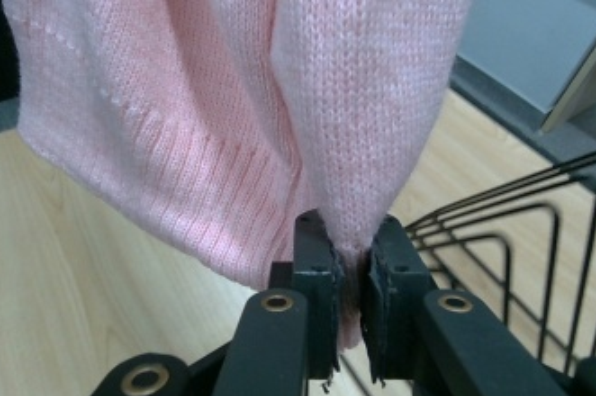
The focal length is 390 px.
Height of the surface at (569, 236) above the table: 0 millimeters
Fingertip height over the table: 210 millimeters
